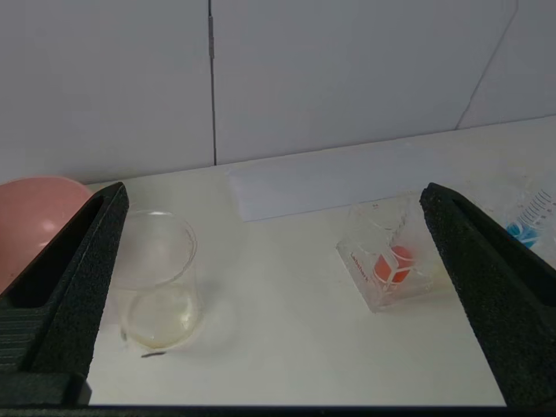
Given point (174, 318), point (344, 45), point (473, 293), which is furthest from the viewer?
point (344, 45)

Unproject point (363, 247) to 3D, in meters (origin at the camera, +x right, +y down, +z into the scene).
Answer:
(0.086, 0.039, 0.393)

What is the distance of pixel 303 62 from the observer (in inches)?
18.03

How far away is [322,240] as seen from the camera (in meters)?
0.45

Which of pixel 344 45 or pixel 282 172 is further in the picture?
pixel 282 172

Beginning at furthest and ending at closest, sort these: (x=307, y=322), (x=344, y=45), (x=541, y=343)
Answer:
(x=344, y=45), (x=307, y=322), (x=541, y=343)

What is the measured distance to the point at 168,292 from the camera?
0.28 metres

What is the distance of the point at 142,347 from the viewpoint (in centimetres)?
33.8

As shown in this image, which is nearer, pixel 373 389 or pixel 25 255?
pixel 373 389

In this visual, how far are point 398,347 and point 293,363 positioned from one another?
10.2cm

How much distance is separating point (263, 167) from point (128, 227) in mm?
248

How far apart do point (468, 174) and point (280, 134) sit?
272mm

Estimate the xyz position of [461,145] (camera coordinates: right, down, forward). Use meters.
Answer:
(0.279, -0.097, 0.596)

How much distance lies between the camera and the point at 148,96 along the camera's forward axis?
41.8 cm

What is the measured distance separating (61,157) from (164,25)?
201 mm

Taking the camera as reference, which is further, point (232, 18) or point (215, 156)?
point (215, 156)

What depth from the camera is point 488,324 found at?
3.57 inches

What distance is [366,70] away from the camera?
0.50m

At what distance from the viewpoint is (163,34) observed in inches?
14.85

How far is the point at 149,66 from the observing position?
395mm

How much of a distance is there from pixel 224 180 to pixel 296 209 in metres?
0.11

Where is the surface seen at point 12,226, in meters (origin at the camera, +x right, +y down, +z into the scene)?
(-0.283, 0.019, 0.372)

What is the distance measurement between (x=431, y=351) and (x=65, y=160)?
45.3cm
